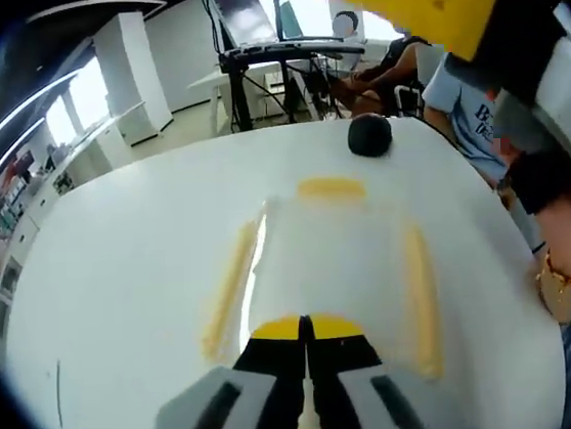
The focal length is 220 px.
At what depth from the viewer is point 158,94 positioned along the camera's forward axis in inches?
121.46

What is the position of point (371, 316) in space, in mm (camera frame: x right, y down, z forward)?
(59, 71, 130)

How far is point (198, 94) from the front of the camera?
3.629 m

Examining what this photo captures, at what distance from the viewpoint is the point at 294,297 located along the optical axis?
5.99 inches

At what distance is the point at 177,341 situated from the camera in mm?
137

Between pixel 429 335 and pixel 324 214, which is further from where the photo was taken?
pixel 324 214

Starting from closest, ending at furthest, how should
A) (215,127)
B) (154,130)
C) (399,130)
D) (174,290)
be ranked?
(174,290), (399,130), (215,127), (154,130)

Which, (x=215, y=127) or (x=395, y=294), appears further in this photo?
(x=215, y=127)

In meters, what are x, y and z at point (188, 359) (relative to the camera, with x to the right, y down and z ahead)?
(-0.076, 0.110, 0.125)

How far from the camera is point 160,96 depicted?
10.357ft

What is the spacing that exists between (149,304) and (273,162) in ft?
0.752

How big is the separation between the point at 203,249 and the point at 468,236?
0.853 ft

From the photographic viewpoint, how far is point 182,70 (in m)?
3.202

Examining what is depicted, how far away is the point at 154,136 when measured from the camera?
10.452ft

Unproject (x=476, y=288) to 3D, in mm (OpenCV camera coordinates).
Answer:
(154, 61, 116)

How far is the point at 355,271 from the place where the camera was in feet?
0.516

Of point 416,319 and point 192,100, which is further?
point 192,100

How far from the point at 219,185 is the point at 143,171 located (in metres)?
0.238

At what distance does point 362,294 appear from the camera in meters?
0.143

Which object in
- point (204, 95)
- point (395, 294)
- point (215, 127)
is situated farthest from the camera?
point (204, 95)

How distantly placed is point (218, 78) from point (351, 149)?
5.572 feet

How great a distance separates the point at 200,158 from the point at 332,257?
0.942 ft

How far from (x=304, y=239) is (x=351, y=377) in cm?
14.1
